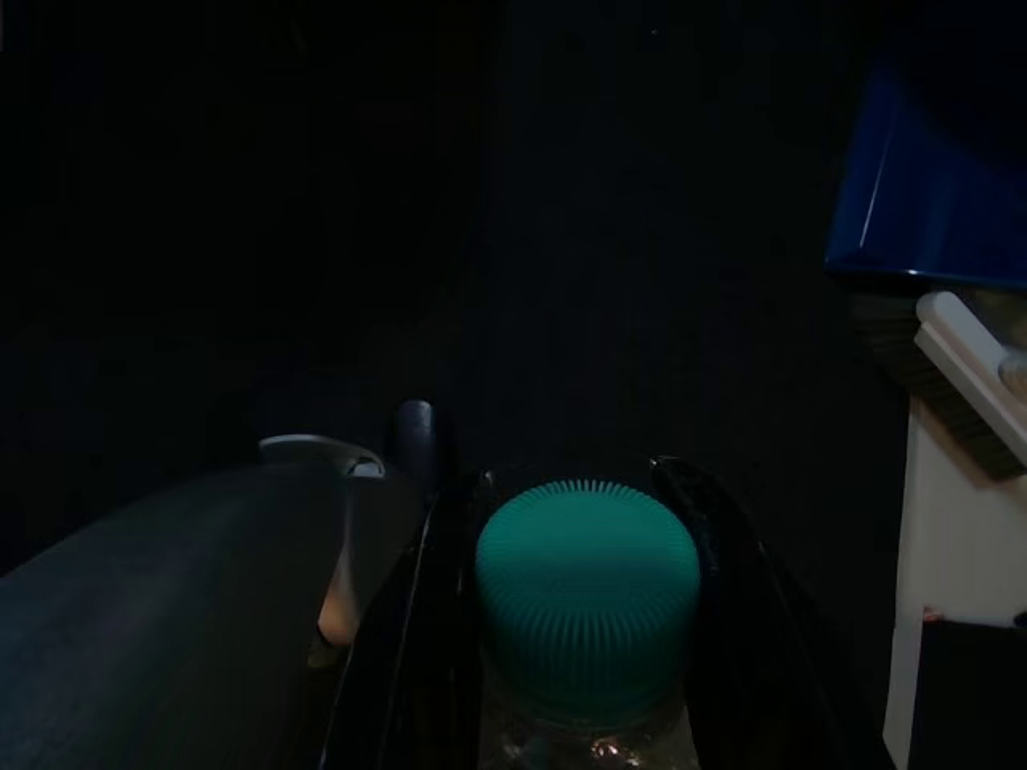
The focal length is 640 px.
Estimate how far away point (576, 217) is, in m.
0.613
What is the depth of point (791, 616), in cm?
6.7
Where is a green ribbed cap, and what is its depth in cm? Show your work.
Position in the image: (586, 568)
Opposite edges: (588, 482), (588, 724)
Size in pixels = 724 - 482 = 242 px
True size ≈ 2.9 cm
Depth = focal length × true size / size in pixels = 640 × 2.9 / 242 = 7.7 cm
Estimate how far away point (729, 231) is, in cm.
61.4
